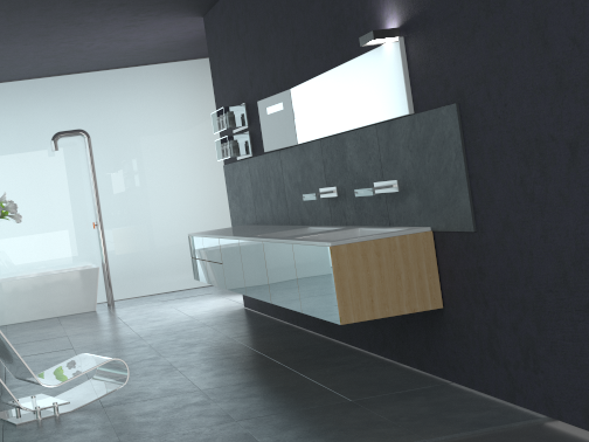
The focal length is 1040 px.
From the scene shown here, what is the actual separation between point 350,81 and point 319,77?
76 centimetres

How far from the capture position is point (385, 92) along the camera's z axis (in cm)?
757

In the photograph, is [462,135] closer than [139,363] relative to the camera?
Yes

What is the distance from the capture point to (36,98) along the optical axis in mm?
16443

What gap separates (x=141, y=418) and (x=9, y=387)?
2.59 metres

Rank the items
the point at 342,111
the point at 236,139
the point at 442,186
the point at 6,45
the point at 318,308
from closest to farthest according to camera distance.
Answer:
the point at 442,186
the point at 318,308
the point at 342,111
the point at 236,139
the point at 6,45

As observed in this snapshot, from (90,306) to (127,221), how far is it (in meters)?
1.89

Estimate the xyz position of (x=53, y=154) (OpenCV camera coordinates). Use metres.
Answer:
(-3.91, -1.07, 16.51)

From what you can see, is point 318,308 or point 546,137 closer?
point 546,137

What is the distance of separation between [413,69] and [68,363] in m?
3.67

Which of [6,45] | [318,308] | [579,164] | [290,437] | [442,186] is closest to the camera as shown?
[579,164]

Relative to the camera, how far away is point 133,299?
16.5 metres

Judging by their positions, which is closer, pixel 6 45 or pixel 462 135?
pixel 462 135

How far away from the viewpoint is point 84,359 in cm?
835

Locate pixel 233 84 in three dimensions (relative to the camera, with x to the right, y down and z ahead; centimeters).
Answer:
(-73, -161, 1223)

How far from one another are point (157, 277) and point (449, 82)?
11.0m

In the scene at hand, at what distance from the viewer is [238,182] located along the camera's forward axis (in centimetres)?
1261

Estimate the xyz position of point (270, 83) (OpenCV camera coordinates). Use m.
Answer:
(-0.25, -1.41, 10.64)

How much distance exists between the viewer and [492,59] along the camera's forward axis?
19.8 feet

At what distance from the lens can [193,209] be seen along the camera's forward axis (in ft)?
56.2

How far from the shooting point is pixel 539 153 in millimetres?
5699

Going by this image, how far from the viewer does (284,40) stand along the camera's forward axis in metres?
9.93

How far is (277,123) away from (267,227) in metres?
1.23
